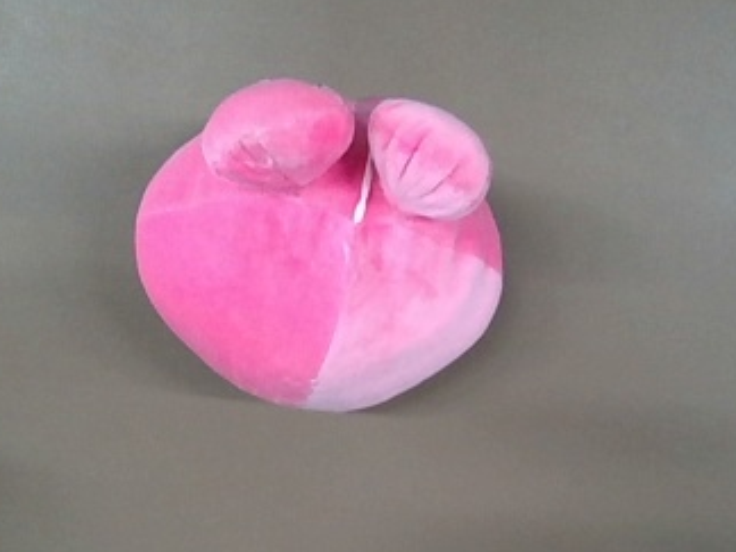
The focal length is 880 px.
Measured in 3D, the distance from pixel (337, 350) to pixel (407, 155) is 4 inches.
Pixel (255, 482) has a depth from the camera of 21 inches.
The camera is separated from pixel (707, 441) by 21 inches.
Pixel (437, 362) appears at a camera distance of 17 inches.
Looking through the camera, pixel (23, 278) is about 20 inches away.
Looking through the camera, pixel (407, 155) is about 14 inches away.
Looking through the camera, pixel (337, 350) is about 15 inches away.
